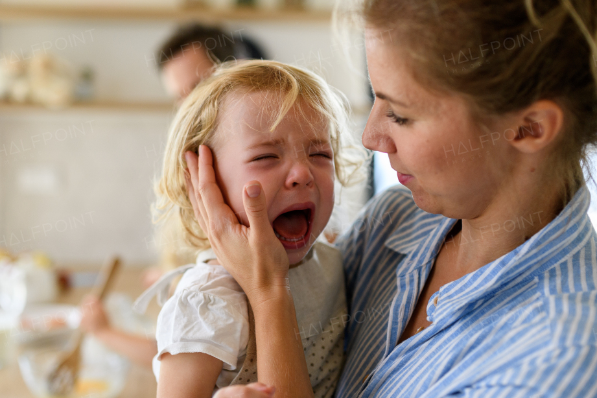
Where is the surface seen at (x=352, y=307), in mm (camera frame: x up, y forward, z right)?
(-192, 1085, 95)

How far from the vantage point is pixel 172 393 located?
841mm

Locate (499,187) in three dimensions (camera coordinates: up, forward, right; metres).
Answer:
(0.02, 0.82, 0.27)

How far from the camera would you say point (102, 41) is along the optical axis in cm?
327

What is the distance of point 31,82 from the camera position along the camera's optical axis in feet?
9.77

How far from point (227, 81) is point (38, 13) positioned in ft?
8.04

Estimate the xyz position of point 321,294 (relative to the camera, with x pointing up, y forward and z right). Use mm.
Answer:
(-162, 1035, 38)

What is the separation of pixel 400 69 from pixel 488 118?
0.12 m

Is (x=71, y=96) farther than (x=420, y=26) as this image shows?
Yes

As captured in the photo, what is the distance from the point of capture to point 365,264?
110cm

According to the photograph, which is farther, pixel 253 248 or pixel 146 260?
pixel 146 260

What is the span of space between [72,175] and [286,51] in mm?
1344

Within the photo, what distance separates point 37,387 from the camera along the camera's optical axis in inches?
60.3

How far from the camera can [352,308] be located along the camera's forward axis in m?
1.09

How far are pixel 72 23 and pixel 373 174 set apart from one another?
1836 millimetres

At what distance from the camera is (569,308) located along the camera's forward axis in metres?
0.70

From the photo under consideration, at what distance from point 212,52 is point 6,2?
155cm

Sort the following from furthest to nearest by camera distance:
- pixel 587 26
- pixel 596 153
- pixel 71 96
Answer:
pixel 71 96 → pixel 596 153 → pixel 587 26

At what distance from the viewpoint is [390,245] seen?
1.05 metres

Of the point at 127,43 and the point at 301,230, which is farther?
the point at 127,43

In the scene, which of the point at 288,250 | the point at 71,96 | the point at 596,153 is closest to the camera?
the point at 596,153

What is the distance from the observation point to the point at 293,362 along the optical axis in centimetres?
81

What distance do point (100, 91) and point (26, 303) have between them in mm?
1348
